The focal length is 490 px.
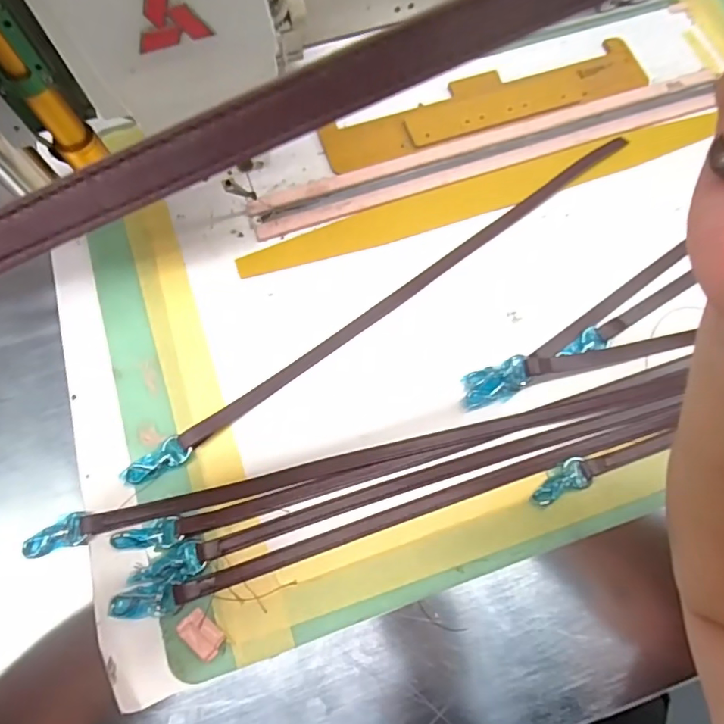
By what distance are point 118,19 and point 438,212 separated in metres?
0.276

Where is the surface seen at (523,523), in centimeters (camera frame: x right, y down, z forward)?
(11.5, 11.5, 35.0)

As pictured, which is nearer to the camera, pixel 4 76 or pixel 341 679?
pixel 4 76

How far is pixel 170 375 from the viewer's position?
396mm

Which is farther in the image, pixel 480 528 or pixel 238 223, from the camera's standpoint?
pixel 238 223

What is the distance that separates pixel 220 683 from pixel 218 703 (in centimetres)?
1.2

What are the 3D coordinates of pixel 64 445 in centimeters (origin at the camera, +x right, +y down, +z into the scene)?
(-23.0, 6.5, 38.1)

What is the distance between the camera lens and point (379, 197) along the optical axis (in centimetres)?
44.6

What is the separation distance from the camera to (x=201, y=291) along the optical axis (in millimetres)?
418

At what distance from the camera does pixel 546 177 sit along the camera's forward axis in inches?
17.39

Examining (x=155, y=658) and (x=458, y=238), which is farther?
(x=458, y=238)

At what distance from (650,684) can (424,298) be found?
0.319m

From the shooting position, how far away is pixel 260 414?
0.385 meters

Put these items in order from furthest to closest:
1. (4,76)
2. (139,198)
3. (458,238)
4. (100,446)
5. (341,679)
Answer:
(458,238) > (100,446) > (341,679) > (4,76) > (139,198)

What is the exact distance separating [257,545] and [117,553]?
0.099 m

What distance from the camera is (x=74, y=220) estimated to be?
113 mm

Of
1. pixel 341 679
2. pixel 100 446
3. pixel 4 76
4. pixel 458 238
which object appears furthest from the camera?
pixel 458 238

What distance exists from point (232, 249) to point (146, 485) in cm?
20.7

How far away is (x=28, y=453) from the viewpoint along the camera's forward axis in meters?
0.380

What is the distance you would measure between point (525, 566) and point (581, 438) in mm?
102

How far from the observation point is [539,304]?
41.1 cm

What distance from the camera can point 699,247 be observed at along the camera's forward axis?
166mm

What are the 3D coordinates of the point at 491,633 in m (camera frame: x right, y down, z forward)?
(0.089, 0.186, 0.338)
